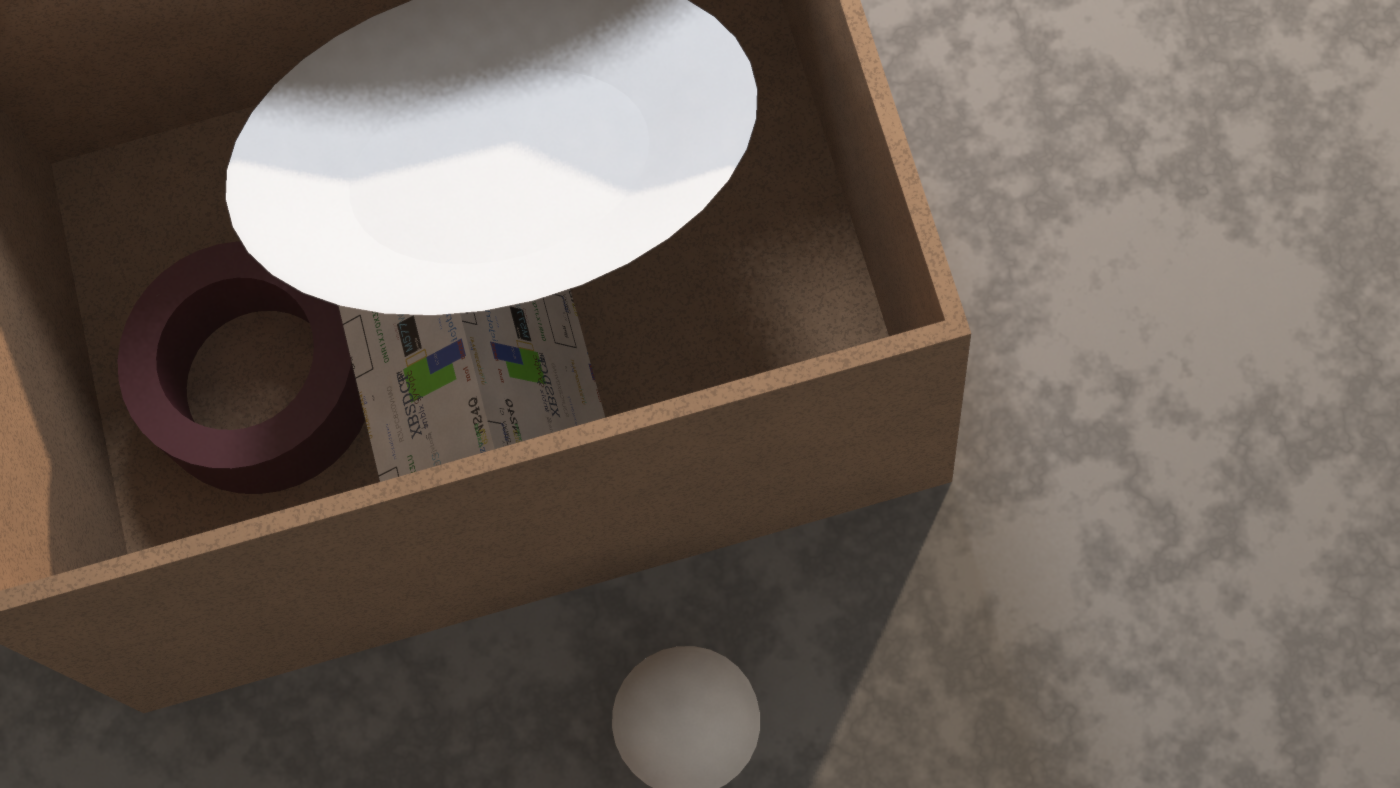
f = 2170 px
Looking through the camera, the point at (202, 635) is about 0.93m away.
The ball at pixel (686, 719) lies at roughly 0.94m from the camera.
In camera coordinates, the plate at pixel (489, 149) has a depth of 0.95m.
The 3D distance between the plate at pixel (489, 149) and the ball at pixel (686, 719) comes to 0.26m.
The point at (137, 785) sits 1.02m from the camera.
